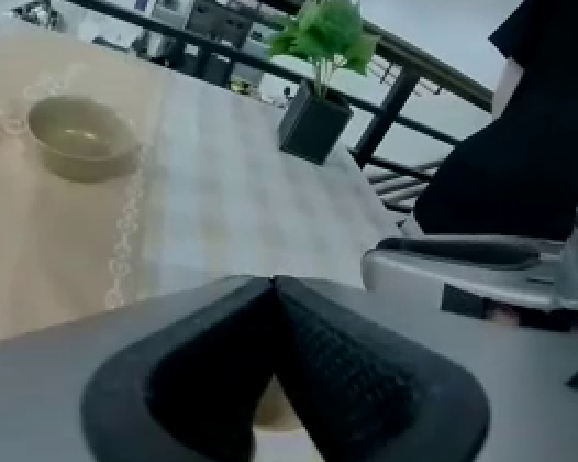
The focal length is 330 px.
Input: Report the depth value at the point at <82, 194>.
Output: 29.5 cm.
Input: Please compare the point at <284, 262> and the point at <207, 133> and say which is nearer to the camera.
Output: The point at <284, 262>.
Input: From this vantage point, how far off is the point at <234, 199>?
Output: 41.5 cm.
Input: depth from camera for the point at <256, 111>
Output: 65.5 cm.
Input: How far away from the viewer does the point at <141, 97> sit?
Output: 47.0 cm.
